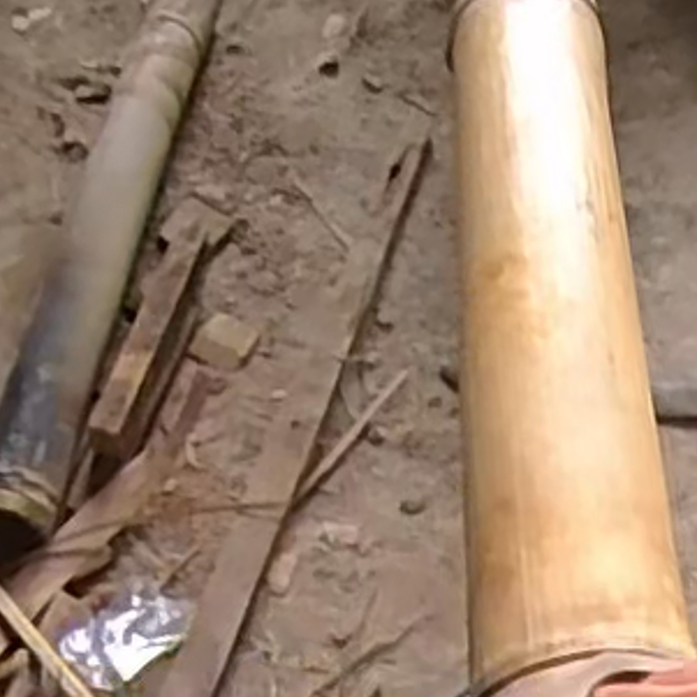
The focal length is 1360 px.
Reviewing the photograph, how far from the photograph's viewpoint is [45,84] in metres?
1.185

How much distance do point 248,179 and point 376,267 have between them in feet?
0.486

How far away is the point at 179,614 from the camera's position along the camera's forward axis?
2.973ft

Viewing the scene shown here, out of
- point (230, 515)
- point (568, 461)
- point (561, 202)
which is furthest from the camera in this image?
point (230, 515)

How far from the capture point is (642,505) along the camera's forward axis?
604 mm

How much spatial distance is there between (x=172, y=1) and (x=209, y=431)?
40.6 centimetres

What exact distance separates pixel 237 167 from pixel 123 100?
0.113 meters

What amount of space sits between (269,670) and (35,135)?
20.16 inches

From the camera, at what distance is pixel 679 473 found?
99.4 cm

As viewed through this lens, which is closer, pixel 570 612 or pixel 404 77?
pixel 570 612

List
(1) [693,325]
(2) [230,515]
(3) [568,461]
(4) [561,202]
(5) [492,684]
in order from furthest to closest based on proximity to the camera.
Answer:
(1) [693,325] → (2) [230,515] → (4) [561,202] → (3) [568,461] → (5) [492,684]

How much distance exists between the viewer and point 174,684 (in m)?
0.854

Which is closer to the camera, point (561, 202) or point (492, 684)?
point (492, 684)

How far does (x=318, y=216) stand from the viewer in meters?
1.126

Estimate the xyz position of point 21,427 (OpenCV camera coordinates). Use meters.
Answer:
(-0.219, 0.053, 0.916)

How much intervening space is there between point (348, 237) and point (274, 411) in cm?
17.6

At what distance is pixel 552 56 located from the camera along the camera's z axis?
826 mm

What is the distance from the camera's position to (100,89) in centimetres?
118.7

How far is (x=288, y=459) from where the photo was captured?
956 millimetres

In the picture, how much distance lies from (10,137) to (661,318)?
554mm

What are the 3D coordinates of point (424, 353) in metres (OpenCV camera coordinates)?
(0.059, 0.004, 1.053)

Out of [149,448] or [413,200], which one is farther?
[413,200]

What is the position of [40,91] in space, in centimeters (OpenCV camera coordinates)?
(-26.7, -22.3, 117.9)
